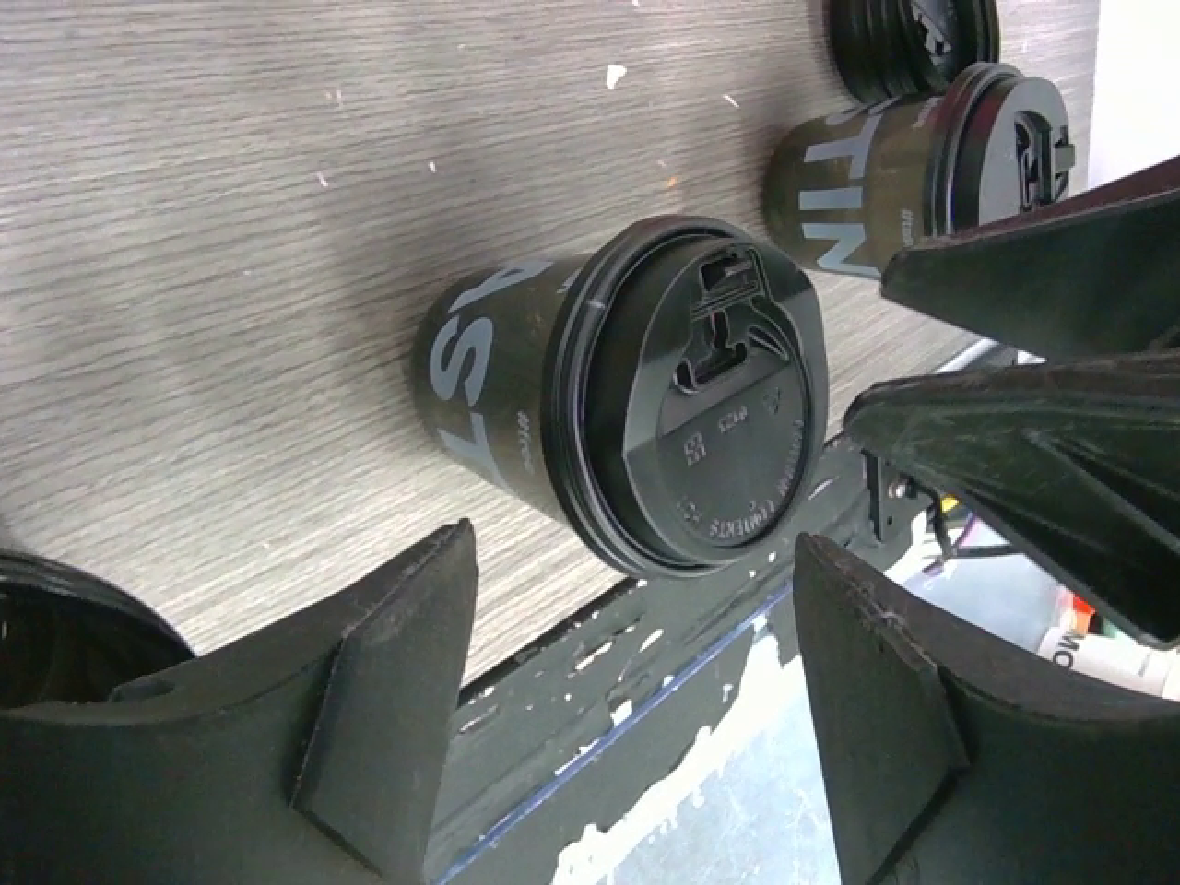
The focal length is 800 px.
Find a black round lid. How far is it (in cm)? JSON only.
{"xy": [701, 423], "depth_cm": 18.4}
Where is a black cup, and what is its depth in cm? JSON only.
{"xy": [891, 174], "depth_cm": 29.3}
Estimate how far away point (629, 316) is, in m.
0.170
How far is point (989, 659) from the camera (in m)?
0.084
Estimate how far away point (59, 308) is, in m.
0.180
